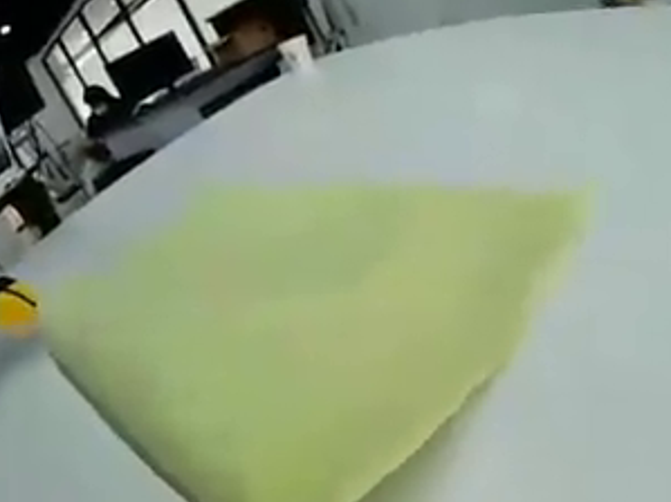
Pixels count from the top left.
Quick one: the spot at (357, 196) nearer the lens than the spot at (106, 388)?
No.

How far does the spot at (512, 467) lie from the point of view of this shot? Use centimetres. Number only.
13.4

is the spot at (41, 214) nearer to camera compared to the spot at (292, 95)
No.

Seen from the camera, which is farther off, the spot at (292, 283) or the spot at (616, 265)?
spot at (292, 283)

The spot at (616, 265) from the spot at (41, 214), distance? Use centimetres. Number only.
120.8

